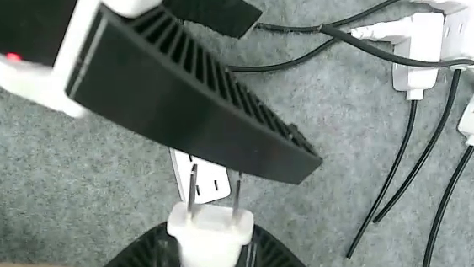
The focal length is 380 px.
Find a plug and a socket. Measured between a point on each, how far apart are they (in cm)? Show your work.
Plug: pixel (207, 225), depth ≈ 11.3 cm
Socket: pixel (213, 183), depth ≈ 23.9 cm
Offset across the image ≈ 1.1 cm
Depth offset = 23.9 - 11.3 = 12.6 cm
Straight-line distance = √(offset across the image² + depth offset²) = √(1.1² + 12.6²) = 12.6 cm
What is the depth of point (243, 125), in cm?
8.7
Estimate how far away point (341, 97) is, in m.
0.28
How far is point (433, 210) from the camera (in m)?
0.31
